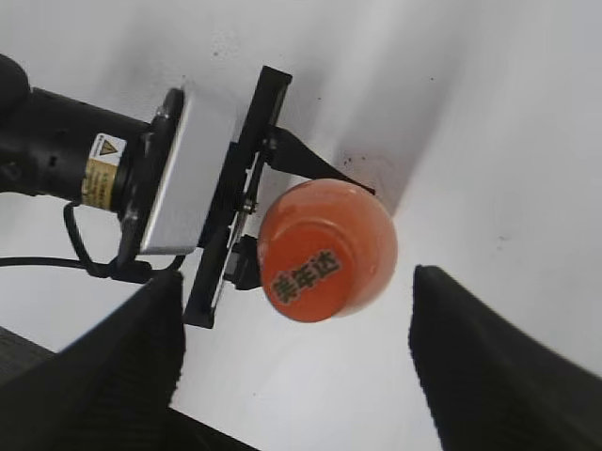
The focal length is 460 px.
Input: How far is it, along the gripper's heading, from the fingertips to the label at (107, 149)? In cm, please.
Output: 14.0 cm.
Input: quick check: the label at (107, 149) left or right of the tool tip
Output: Left.
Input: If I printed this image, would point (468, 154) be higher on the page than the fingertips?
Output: Yes.
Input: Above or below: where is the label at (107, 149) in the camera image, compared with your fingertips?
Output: Above.
